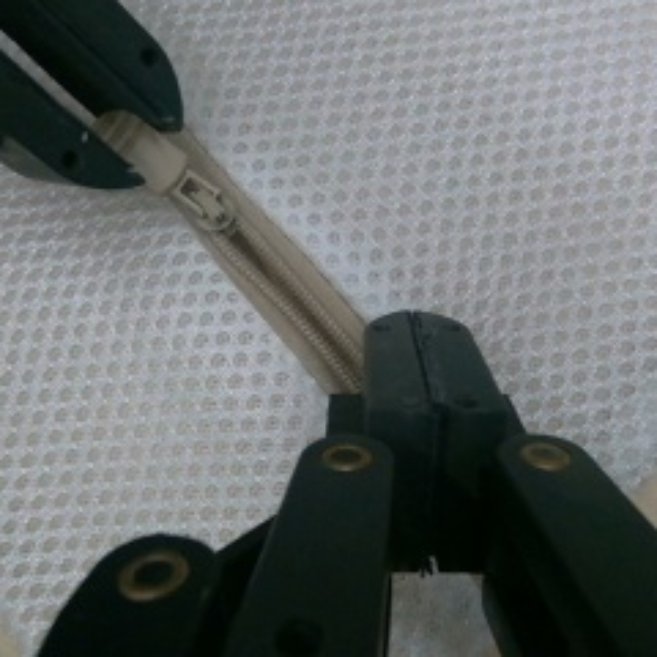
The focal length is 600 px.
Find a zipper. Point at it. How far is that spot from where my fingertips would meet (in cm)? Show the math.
Where the fingertips would meet: at (407, 362), depth ≈ 11.2 cm
Zipper: at (283, 283), depth ≈ 11.9 cm
Forward = object depth − fingertip depth = 11.9 − 11.2 = 0.7 cm
Right of the fingertips ≈ -2.4 cm
Down from the fingertips ≈ -1.5 cm
Total distance = √(forward² + right² + down²) = √(0.7² + (-2.4)² + (-1.5)²) = 2.9 cm
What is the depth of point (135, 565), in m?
0.06
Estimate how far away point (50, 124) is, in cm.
8.7
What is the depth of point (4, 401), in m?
0.12
